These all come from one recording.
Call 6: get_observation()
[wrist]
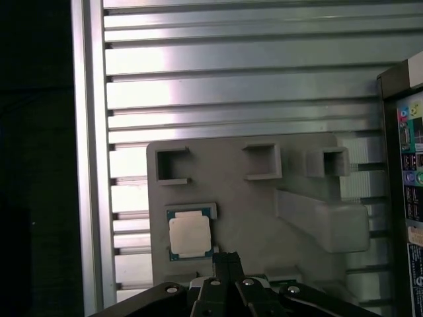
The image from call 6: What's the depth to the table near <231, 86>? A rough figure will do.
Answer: roughly 31 cm
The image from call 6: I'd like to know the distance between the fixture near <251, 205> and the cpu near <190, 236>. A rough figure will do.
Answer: roughly 8 cm
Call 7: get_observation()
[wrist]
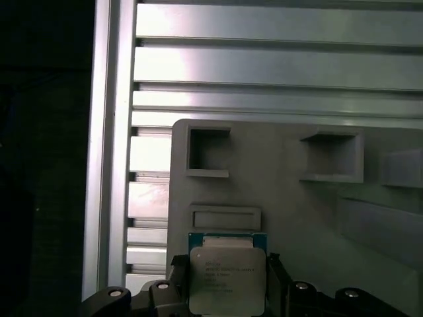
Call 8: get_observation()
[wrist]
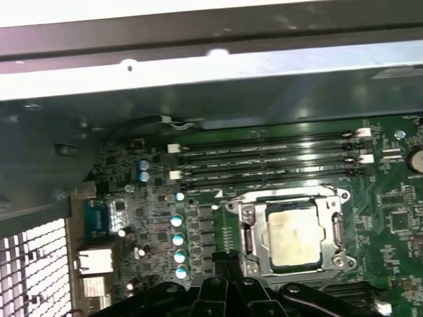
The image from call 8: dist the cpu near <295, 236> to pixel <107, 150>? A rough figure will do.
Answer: roughly 17 cm
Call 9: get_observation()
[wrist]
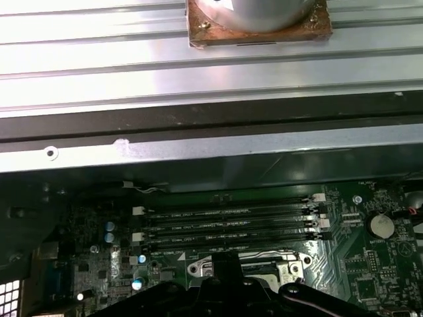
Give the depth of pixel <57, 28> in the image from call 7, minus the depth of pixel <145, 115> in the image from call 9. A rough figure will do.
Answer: 98 cm
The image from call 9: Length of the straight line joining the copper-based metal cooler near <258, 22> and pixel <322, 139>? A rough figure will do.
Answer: roughly 23 cm
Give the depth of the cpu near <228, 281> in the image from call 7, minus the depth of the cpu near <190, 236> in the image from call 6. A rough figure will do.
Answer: -13 cm
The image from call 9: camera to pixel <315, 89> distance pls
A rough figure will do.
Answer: roughly 28 cm
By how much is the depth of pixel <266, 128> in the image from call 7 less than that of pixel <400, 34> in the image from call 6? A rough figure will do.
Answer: 9 cm
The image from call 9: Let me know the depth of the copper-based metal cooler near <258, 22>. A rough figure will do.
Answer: roughly 27 cm
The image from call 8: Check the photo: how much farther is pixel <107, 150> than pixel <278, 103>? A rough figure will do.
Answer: roughly 6 cm
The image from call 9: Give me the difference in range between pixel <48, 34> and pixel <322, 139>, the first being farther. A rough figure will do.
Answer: roughly 21 cm
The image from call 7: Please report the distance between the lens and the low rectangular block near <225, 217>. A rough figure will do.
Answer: roughly 21 cm
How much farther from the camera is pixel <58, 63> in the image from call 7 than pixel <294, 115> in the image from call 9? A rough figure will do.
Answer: 98 cm
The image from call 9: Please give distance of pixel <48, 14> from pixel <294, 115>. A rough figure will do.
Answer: roughly 34 cm
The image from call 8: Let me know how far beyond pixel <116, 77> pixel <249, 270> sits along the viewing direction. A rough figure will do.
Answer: roughly 14 cm
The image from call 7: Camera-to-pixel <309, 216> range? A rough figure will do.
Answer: roughly 22 cm
